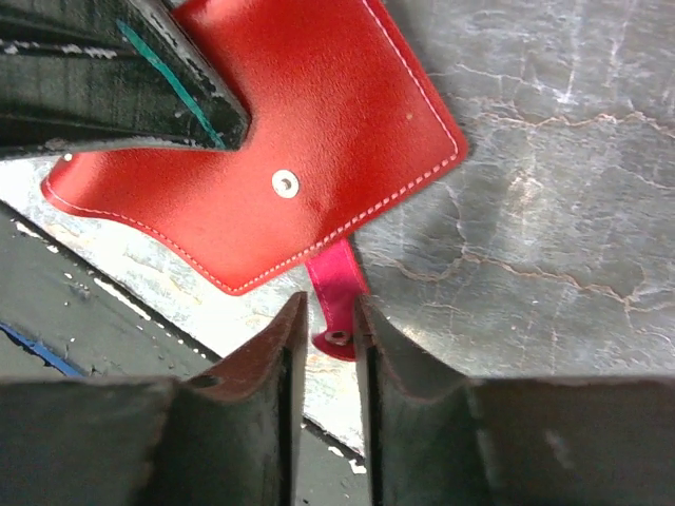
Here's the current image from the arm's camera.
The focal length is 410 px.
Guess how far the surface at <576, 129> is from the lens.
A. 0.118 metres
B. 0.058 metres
A
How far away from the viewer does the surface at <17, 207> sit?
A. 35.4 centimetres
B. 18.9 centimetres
B
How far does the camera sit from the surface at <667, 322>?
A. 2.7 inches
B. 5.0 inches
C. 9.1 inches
B
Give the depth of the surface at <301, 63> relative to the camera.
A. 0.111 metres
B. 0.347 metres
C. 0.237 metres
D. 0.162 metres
A
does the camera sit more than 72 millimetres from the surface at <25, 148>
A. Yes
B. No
A
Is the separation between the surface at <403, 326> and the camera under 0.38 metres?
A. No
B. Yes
B
